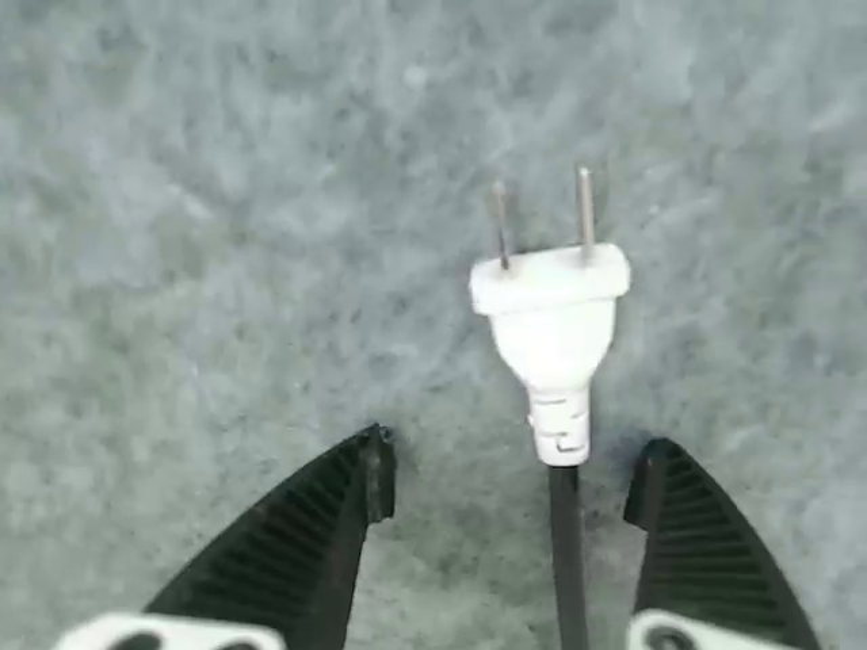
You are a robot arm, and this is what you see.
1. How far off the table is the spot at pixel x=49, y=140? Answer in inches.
Its height is 0.0 in.
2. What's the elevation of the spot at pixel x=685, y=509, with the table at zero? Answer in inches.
It's 1.2 in up.
